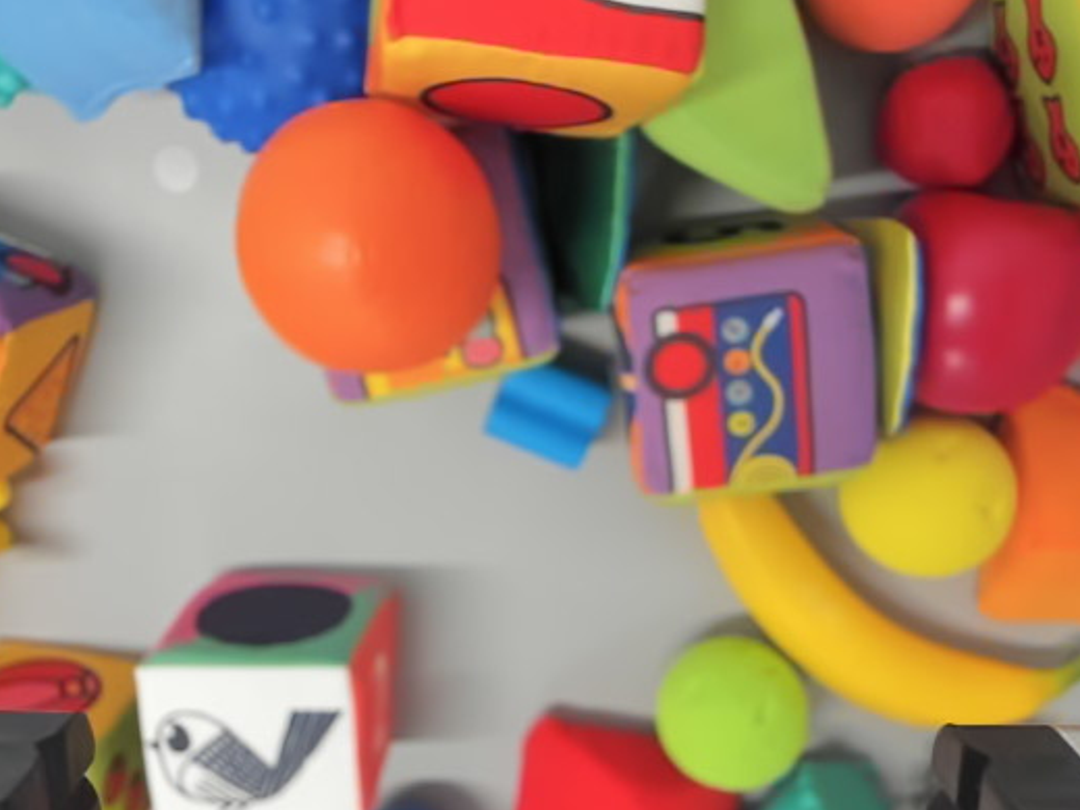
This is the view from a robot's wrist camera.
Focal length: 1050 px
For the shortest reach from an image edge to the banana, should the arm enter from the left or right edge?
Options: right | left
right
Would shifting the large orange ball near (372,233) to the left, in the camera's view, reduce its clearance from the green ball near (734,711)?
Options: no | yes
no
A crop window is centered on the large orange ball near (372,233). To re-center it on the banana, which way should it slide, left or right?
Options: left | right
right
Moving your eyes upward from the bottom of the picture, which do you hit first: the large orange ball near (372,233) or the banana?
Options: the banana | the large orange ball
the banana
